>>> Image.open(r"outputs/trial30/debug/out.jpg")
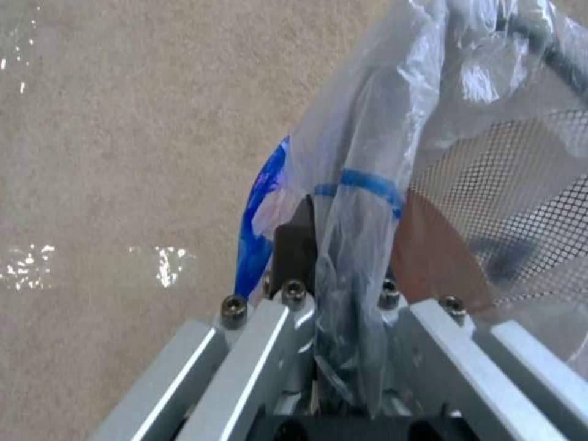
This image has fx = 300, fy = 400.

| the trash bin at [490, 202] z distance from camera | 186 mm |
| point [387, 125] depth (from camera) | 94 mm |
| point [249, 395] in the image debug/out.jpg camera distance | 64 mm |
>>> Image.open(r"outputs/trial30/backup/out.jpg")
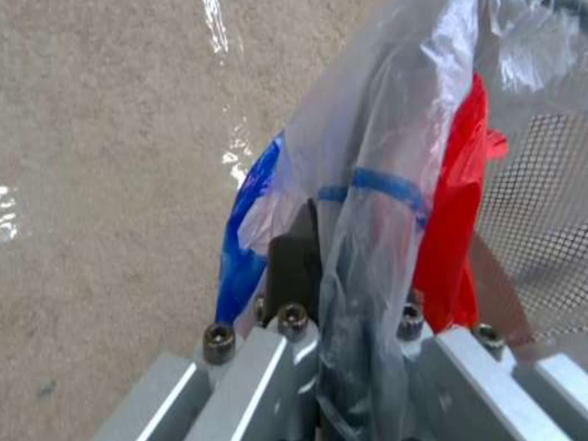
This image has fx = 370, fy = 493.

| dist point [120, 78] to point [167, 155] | 80 mm |
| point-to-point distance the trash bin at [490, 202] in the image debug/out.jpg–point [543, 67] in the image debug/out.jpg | 70 mm |
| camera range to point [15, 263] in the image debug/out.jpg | 365 mm |
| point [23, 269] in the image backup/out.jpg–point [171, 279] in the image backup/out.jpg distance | 131 mm |
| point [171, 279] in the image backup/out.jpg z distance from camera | 383 mm |
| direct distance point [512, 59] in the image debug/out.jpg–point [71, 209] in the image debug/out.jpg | 478 mm |
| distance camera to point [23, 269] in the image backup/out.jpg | 330 mm |
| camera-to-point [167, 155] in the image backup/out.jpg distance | 407 mm |
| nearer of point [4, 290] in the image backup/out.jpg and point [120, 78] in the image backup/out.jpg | point [4, 290] in the image backup/out.jpg |
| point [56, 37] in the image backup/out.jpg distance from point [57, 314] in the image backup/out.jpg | 218 mm |
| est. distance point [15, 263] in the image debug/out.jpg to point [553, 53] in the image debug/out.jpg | 527 mm |
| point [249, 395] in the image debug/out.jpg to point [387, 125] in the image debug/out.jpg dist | 70 mm |
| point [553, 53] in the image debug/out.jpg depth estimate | 130 mm |
